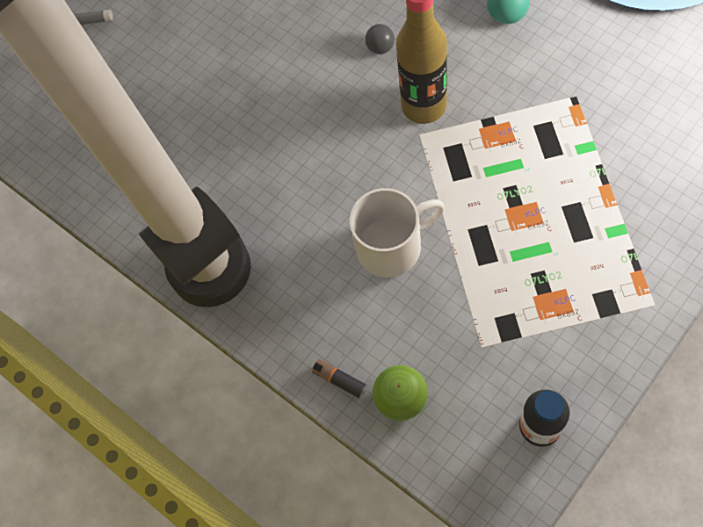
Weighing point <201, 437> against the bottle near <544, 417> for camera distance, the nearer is the bottle near <544, 417>.
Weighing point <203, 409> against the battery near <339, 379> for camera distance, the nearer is the battery near <339, 379>.
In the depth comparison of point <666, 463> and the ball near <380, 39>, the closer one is the ball near <380, 39>.
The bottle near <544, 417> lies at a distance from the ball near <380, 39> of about 2 feet.
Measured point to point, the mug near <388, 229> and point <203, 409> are 3 feet apart.
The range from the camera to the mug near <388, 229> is 4 feet.
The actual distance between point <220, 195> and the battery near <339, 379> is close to 1 foot.
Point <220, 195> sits 4 feet from the camera.
